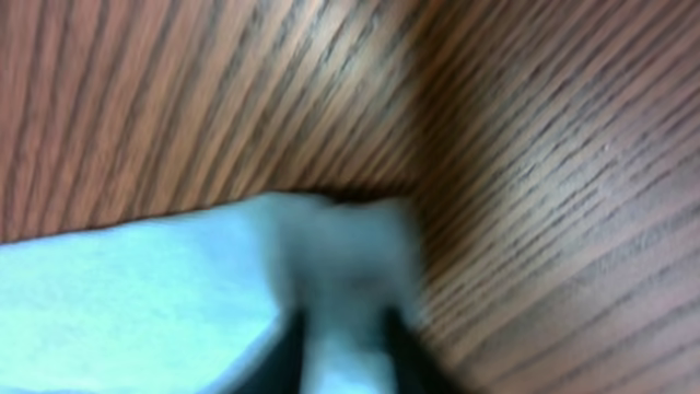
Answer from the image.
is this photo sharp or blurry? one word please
blurry
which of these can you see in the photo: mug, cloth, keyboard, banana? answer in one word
cloth
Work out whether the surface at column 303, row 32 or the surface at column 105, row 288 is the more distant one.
The surface at column 105, row 288.
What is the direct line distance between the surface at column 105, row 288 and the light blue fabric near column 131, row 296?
Roughly 0.9 centimeters.
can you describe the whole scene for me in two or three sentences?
a pale blue piece of fabric lies on a brown surface with a streaky wood-grain look. two dark, out-of-focus shapes that look like gripper tips poke in at the bottom edge, right by the fabric. a darker shadowy band runs across the brown surface above it.
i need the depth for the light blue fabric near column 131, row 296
Roughly 10.4 centimeters.
